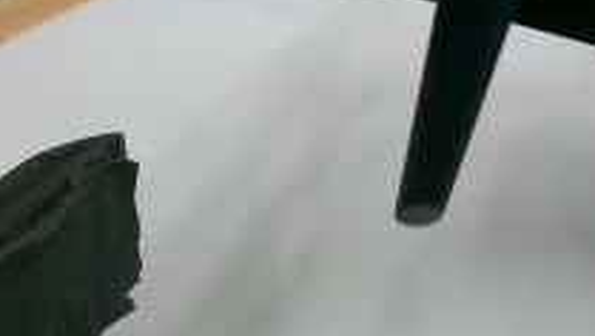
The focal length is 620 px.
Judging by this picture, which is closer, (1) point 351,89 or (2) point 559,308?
(2) point 559,308

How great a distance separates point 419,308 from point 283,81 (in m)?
0.209

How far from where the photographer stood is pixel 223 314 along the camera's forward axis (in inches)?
11.26

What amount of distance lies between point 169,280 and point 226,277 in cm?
2.6

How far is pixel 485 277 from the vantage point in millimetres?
311

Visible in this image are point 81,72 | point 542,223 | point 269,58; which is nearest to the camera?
point 542,223

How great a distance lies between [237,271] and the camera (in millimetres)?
306

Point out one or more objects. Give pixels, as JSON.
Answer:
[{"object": "makeup brush", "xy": [468, 55]}]

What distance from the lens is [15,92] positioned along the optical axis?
1.341ft

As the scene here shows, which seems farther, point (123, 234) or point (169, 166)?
point (169, 166)

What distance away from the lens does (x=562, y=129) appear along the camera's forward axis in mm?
422

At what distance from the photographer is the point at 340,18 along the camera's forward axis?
1.736 feet

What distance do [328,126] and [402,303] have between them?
0.145 m

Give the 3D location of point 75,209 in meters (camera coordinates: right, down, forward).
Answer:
(-0.027, 0.005, 0.081)

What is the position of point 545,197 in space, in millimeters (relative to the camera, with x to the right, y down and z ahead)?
(152, 18, 363)

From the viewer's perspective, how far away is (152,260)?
1.011ft

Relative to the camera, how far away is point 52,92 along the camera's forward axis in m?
0.412

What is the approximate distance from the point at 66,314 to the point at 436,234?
0.903ft
